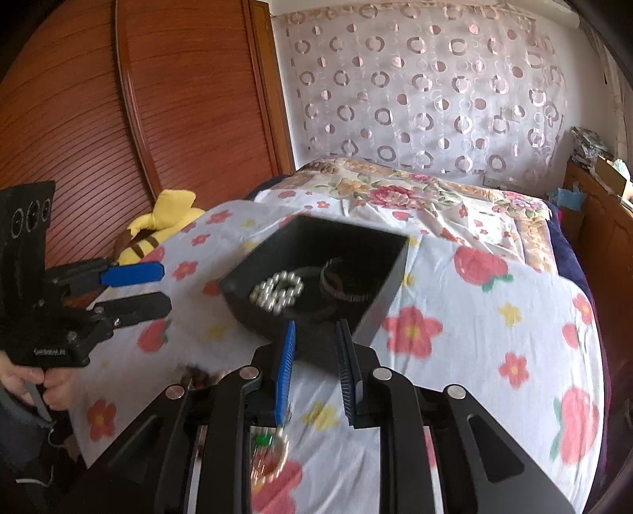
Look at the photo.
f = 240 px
**Question:** Compare the spot at pixel column 302, row 95 with the spot at pixel column 460, row 89: which one is closer to the camera? Use a full sentence.
**Answer:** Between the spot at pixel column 302, row 95 and the spot at pixel column 460, row 89, the one that comes first in depth is the spot at pixel column 460, row 89.

**Question:** depth from camera for the spot at pixel column 148, row 363
Use a full sentence.
**Answer:** The estimated depth of the spot at pixel column 148, row 363 from the camera is 19.8 cm.

**Question:** Please tell me the depth of the spot at pixel column 457, row 246 as seen from the camera. Use a full sentence.
**Answer:** The camera sees the spot at pixel column 457, row 246 at a depth of 27.8 cm.

